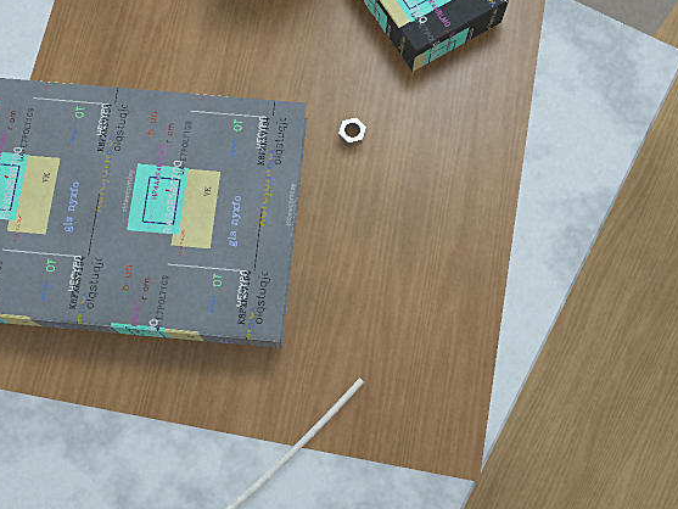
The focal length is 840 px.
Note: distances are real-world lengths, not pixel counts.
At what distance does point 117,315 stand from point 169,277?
0.039 meters

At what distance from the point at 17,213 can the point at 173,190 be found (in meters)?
0.098

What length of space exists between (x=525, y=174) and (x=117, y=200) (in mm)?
265

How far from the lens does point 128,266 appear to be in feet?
1.689

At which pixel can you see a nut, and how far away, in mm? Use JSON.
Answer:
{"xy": [352, 124], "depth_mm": 561}

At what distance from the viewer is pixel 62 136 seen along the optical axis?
538mm

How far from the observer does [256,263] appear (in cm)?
51.5

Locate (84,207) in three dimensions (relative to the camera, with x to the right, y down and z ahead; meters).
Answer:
(-0.159, -0.029, 0.525)

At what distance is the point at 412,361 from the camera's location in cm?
52.3

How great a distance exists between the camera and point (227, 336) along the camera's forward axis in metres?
0.504

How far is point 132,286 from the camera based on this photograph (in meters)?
0.511

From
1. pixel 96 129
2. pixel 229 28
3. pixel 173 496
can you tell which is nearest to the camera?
pixel 173 496

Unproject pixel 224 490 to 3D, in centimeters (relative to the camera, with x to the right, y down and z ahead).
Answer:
(-6.9, 14.1, 50.3)

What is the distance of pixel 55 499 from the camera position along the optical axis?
1.644 ft

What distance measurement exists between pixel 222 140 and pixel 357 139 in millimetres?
89

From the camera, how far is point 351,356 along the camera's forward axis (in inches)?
20.63

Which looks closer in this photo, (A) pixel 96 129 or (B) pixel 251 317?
(B) pixel 251 317

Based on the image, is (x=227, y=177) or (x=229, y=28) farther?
(x=229, y=28)
